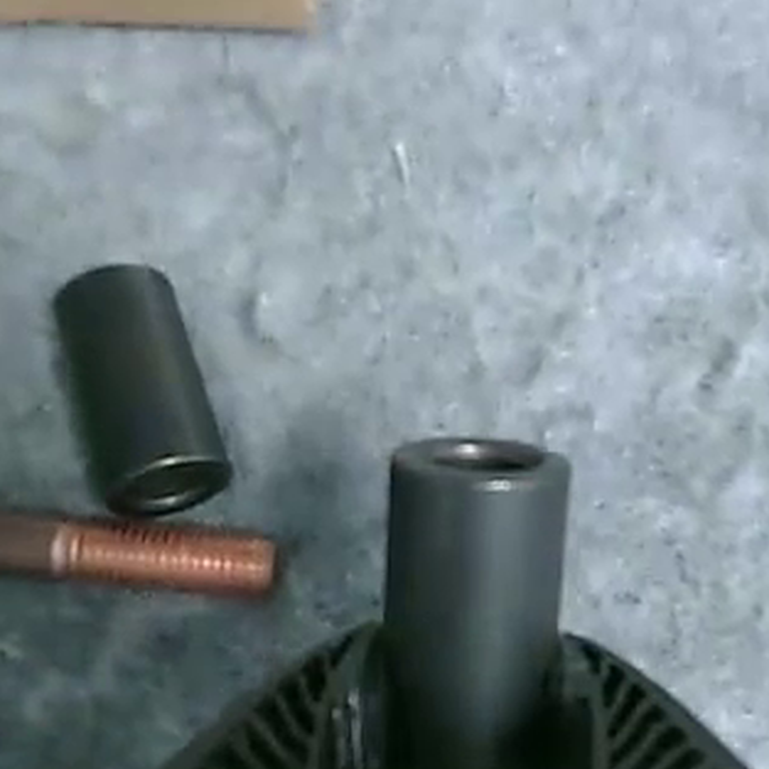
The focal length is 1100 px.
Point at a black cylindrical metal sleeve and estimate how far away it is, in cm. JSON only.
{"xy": [141, 401], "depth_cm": 15.6}
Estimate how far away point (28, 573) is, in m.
0.157
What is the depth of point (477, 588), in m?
0.112
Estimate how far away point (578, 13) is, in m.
0.200
